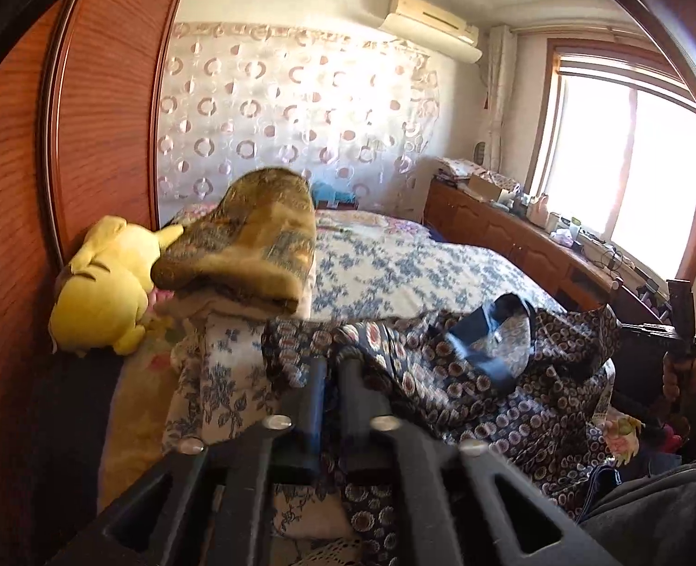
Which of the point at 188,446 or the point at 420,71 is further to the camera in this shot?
the point at 420,71

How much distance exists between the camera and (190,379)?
0.366 metres

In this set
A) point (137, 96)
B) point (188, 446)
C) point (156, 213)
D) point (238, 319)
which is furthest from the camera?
point (156, 213)

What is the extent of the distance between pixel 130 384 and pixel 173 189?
73.23 inches

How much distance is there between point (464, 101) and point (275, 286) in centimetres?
256.6

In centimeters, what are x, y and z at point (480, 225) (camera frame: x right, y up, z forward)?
(91.0, 39.9, 177.4)

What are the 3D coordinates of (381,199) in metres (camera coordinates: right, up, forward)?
(0.277, 0.677, 2.234)

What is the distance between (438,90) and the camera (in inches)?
73.49

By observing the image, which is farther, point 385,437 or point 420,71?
point 420,71

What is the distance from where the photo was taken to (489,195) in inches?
68.63

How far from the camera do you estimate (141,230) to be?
585 mm

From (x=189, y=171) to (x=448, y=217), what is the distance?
6.515 ft

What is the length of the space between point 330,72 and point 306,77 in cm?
17.9

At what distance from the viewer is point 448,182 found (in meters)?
2.131

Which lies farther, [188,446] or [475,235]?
[475,235]

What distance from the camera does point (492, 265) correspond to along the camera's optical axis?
574 millimetres

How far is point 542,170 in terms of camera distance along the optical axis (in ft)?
5.371

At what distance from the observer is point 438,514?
41 millimetres

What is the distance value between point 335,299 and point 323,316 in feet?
0.127

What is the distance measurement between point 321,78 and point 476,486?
222.6 cm

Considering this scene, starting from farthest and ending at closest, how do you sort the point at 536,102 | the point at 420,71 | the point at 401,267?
the point at 420,71, the point at 536,102, the point at 401,267

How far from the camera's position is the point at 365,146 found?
2004 mm

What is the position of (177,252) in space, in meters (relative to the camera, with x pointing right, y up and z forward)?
(-0.189, 0.037, 0.277)
